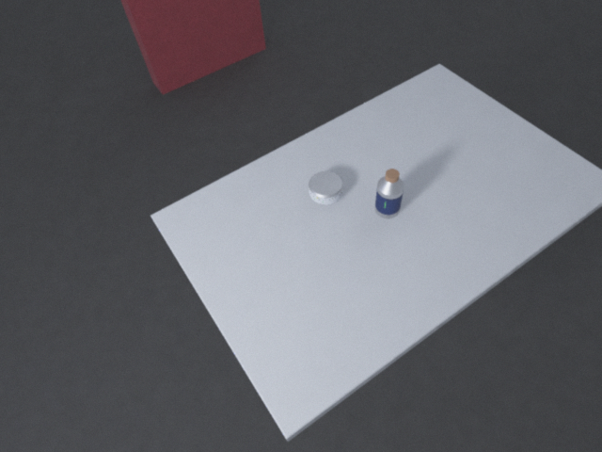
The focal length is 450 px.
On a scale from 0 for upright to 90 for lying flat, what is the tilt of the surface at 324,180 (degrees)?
90 deg

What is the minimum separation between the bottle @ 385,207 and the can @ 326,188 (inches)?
3.2 inches

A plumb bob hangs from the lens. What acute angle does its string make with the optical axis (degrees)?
36 deg

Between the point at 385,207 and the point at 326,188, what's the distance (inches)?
5.8 inches

